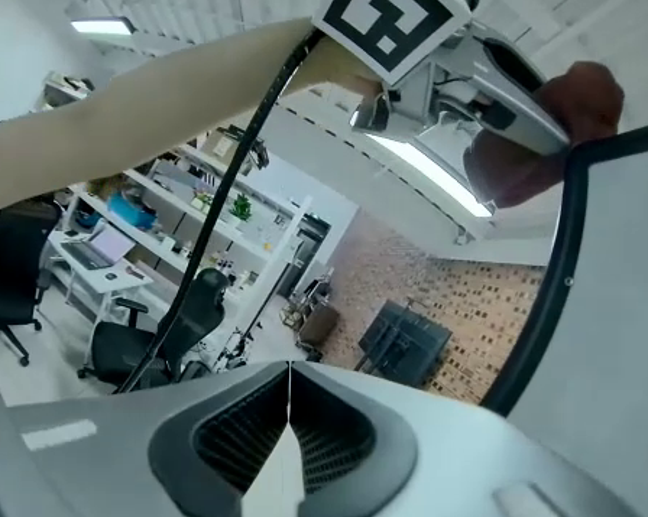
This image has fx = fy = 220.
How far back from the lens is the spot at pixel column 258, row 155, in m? Somewhere near 1.710 m.
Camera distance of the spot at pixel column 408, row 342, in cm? The spot at pixel column 408, row 342 sits about 197.6 cm away.
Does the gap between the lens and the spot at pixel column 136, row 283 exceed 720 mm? yes
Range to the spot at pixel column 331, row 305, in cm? It's 457.4 cm away.
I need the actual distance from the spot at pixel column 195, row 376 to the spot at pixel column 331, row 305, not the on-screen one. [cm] They're about 339.8 cm apart.
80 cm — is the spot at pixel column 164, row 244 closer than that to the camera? no
